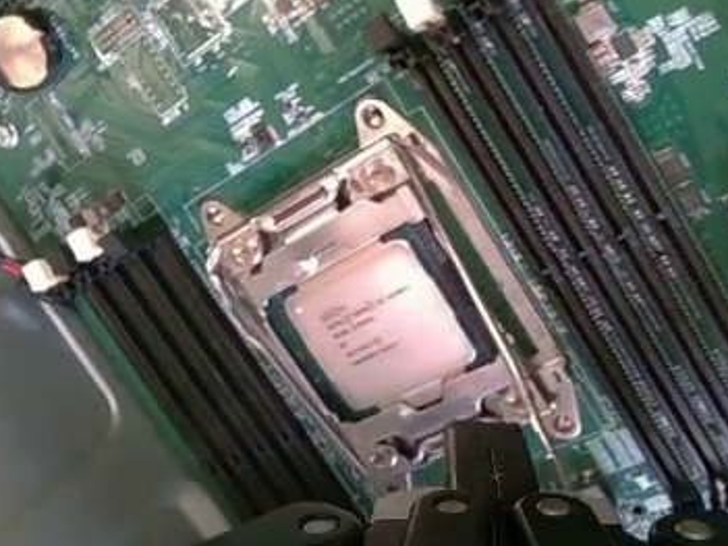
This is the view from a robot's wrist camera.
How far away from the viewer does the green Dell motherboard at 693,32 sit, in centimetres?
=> About 17.0 centimetres from the camera.
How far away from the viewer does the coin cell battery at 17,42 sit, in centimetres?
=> About 22.5 centimetres from the camera.
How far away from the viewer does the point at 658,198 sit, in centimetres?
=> About 18.1 centimetres from the camera.
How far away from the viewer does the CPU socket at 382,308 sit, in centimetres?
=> About 21.3 centimetres from the camera.
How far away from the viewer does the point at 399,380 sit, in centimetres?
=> About 22.1 centimetres from the camera.
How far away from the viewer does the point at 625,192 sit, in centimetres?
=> About 18.6 centimetres from the camera.
